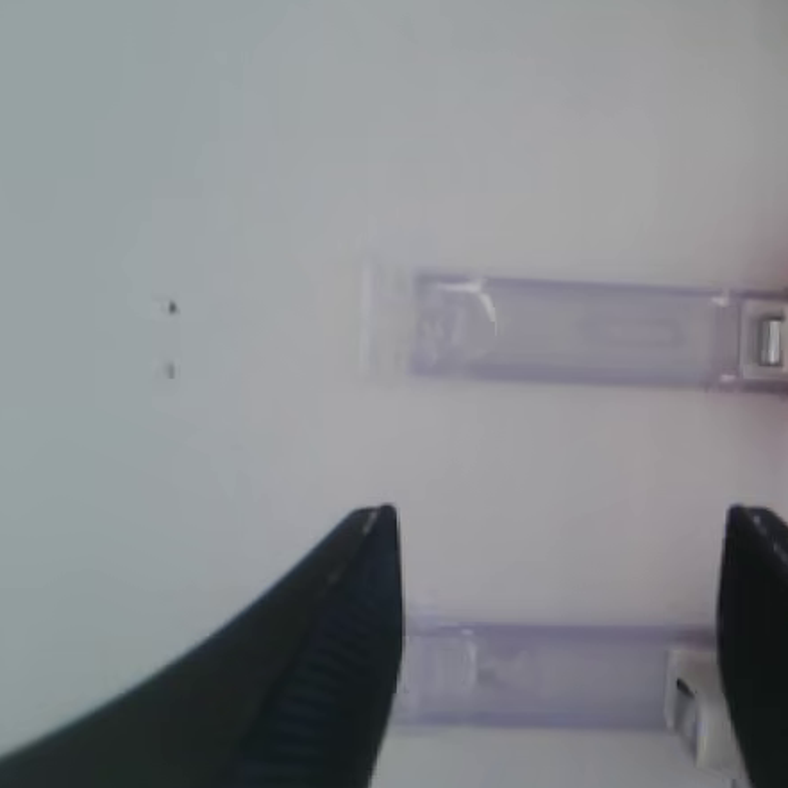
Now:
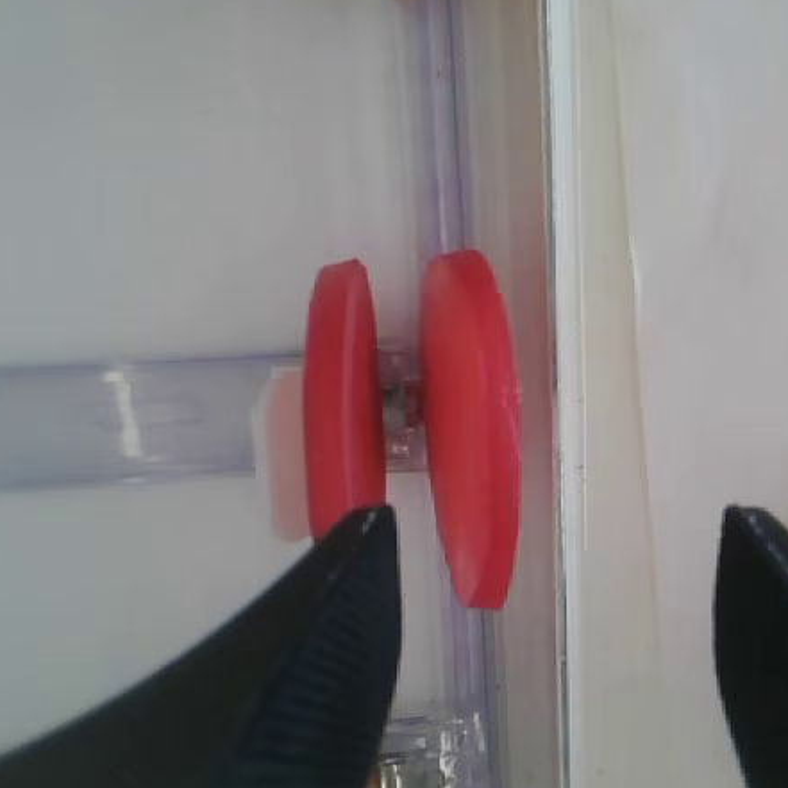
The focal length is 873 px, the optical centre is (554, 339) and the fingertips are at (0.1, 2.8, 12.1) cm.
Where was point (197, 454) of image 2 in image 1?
[673, 368]
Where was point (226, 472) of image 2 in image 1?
[693, 387]
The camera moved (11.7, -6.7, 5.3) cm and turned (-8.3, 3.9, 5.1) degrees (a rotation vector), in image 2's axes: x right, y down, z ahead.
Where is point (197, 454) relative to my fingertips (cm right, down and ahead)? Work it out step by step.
Same point in image 1: (673, 368)
Lens distortion: small
Without the rotation = (673, 368) rotated by (8.3, -3.9, -5.1) degrees = (610, 233)
Parallax in x = 610 - 197 = 413 px
Pixels from centre = 610 - 554 = 56 px
Depth = (focal length * move right - pixels from centre * move ahead) / parallax = (873 * 11.7 - 56 * 5.3) / 413 = (10214.1 - 296.8) / 413 = 9917.3 / 413 = 24.0 cm
Right of the camera = (x - centre x) * depth / focal length = (197 - 554) * 24.0 / 873 = -9.8 cm
Down from the camera = (y - centre y) * depth / focal length = (454 - 339) * 24.0 / 873 = 3.2 cm
Offset = (right, down, depth) - fingertips = (-9.8, 3.2, 24.0) - (0.1, 2.8, 12.1) = (-9.9, 0.4, 11.9) cm
Between the fingers? no
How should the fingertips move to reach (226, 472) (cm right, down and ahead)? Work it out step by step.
Same point in image 1: (693, 387)
Lens distortion: small
Without the rotation = (693, 387) rotated by (8.3, -3.9, -5.1) degrees = (631, 251)
Parallax in x = 631 - 226 = 405 px
Pixels from centre = 631 - 554 = 77 px
Depth = (focal length * move right - pixels from centre * move ahead) / parallax = (873 * 11.7 - 77 * 5.3) / 405 = (10214.1 - 408.1) / 405 = 9806 / 405 = 24.2 cm
Right of the camera = (x - centre x) * depth / focal length = (226 - 554) * 24.2 / 873 = -9.1 cm
Down from the camera = (y - centre y) * depth / focal length = (472 - 339) * 24.2 / 873 = 3.7 cm
Offset = (right, down, depth) - fingertips = (-9.1, 3.7, 24.2) - (0.1, 2.8, 12.1) = (-9.2, 0.9, 12.1) cm
Between the fingers? no
